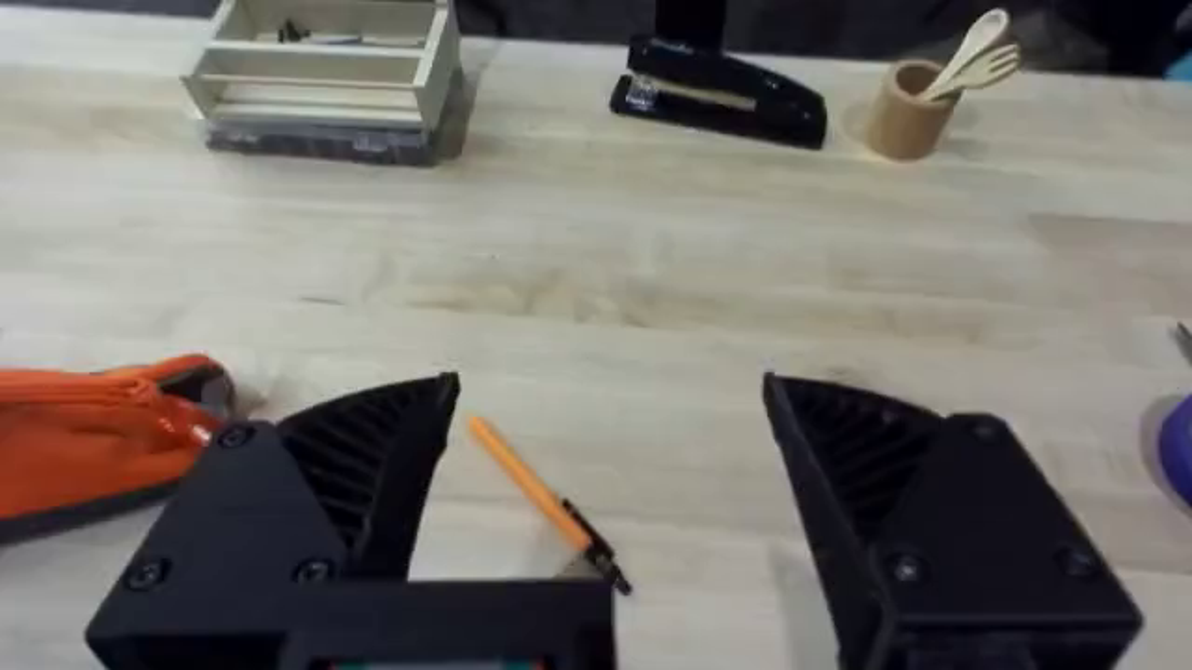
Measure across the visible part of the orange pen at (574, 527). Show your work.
Real size ≈ 14.1 cm
Edges: (472, 418), (631, 588)
Size in pixels = √((631 - 472)² + (588 - 418)²) = 233 px
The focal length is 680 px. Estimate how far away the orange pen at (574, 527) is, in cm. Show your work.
Depth = focal length × real size / size in pixels = 680 × 14.1 / 233 = 41.2 cm
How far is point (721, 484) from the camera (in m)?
0.415
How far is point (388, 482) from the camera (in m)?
0.137
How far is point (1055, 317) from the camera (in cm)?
48.1
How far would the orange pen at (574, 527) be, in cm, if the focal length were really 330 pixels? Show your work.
Depth = focal length × real size / size in pixels = 330 × 14.1 / 233 = 20.0 cm
